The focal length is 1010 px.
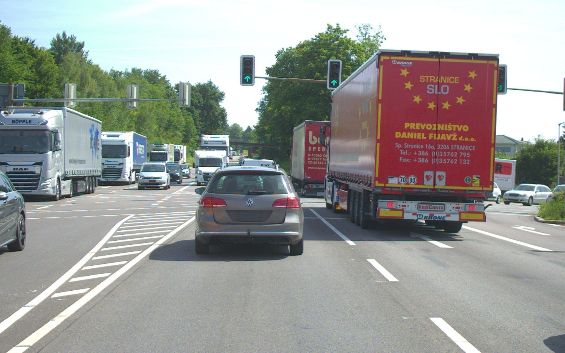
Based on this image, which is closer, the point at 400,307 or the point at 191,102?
the point at 400,307

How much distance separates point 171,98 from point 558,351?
48.4m

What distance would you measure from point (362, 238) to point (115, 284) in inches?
355

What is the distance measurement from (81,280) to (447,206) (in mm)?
10397

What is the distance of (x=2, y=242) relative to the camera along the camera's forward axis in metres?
15.4

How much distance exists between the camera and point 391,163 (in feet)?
76.7

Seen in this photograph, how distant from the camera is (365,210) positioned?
25740mm

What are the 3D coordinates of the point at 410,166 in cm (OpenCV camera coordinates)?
(272, -13, 2105)

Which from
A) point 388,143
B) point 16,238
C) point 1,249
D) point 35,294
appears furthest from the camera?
point 388,143

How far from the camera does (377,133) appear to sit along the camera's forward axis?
22.6 meters

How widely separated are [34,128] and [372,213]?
21290 millimetres

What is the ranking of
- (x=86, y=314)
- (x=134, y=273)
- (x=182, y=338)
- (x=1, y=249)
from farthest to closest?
(x=1, y=249)
(x=134, y=273)
(x=86, y=314)
(x=182, y=338)

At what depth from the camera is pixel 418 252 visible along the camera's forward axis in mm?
17602

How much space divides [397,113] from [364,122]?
495 cm

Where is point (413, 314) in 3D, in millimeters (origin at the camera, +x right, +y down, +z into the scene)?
(1354, 1438, 10289)

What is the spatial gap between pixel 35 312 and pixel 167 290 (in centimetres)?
211

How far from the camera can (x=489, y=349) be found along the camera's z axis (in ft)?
27.4

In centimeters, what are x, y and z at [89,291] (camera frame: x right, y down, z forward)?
(-225, 138, 1187)

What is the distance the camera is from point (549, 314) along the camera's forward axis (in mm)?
10509

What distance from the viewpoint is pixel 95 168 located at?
50680 mm

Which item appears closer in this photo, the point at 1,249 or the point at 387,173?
the point at 1,249

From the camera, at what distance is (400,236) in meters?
21.9

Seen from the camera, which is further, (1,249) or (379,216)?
(379,216)
